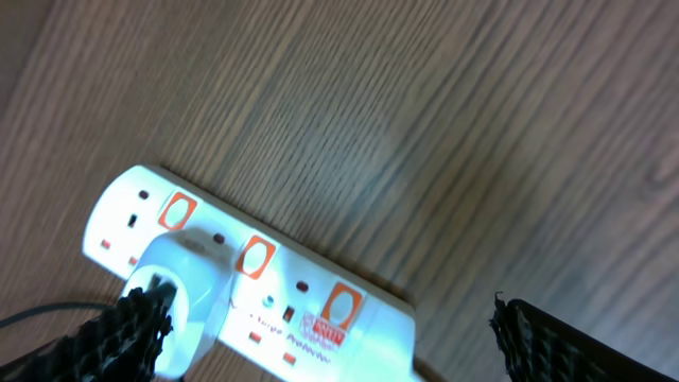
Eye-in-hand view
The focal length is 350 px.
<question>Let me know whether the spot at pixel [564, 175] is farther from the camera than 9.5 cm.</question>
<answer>Yes.</answer>
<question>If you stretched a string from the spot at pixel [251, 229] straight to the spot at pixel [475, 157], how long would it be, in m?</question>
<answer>0.133 m.</answer>
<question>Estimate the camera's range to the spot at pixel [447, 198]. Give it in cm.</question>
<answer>19.5 cm.</answer>
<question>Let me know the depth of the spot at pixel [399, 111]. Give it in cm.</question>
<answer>20.0 cm.</answer>
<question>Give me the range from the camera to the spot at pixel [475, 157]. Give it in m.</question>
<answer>0.192 m.</answer>
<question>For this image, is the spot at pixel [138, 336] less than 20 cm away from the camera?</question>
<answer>Yes.</answer>
